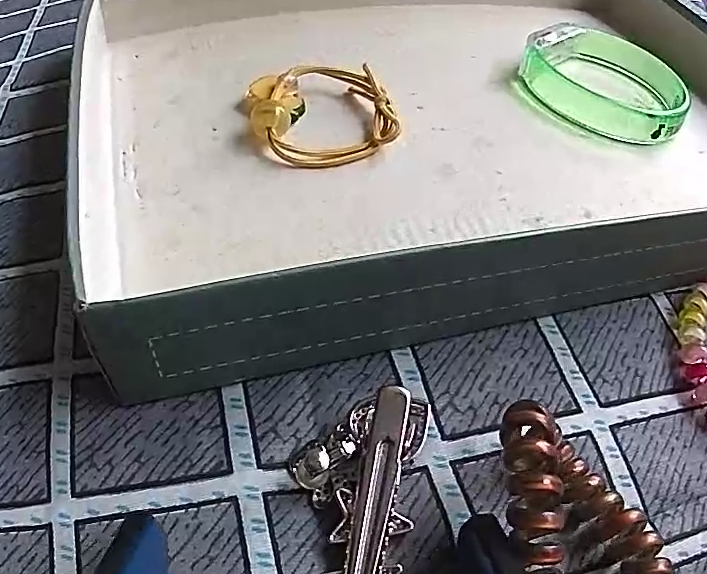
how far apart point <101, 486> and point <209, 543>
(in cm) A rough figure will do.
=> 3
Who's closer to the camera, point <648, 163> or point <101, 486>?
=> point <101, 486>
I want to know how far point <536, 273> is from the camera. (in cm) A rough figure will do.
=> 15
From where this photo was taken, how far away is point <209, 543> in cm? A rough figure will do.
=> 12
